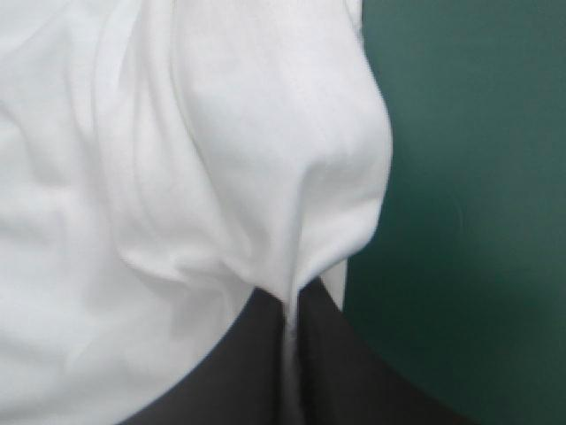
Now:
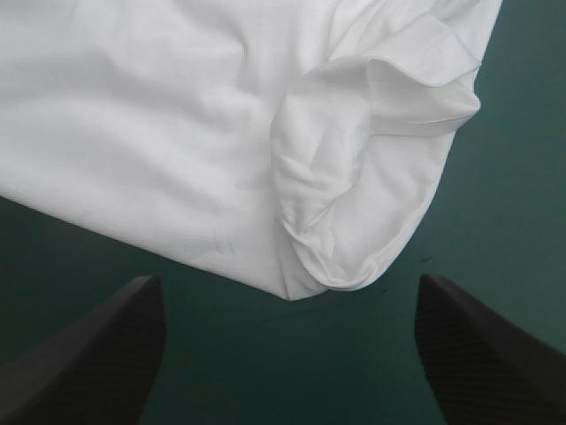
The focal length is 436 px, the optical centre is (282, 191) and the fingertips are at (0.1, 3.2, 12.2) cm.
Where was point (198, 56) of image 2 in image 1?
out of view
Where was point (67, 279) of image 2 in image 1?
out of view
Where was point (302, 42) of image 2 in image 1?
[76, 98]
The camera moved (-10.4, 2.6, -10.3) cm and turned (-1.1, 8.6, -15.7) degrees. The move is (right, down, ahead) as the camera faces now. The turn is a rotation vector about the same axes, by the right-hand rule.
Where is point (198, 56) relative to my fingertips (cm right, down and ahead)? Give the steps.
Match in image 1: out of view, so can't triangulate
Depth by eye ≈ 28.1 cm
Right of the camera = (x - centre x) × depth / focal length = (198 - 282) × 28.1 / 436 = -5.4 cm
Down from the camera = (y - centre y) × depth / focal length = (56 - 191) × 28.1 / 436 = -8.7 cm
From the fingertips = (right, down, depth) - fingertips = (-5.4, -8.7, 28.1) - (0.1, 3.2, 12.2) = (-5.5, -11.9, 15.9) cm
Would closing now pinch that exact spot? no
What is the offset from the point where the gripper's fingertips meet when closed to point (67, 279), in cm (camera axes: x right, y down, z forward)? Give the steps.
Match in image 1: out of view, so can't triangulate
Depth by eye ≈ 31.1 cm
Right of the camera ≈ -15.1 cm
Down from the camera ≈ 6.2 cm
From the fingertips = (right, down, depth) - fingertips = (-15.1, 6.2, 31.1) - (0.1, 3.2, 12.2) = (-15.2, 3.0, 18.9) cm
Would closing now pinch that exact spot? no
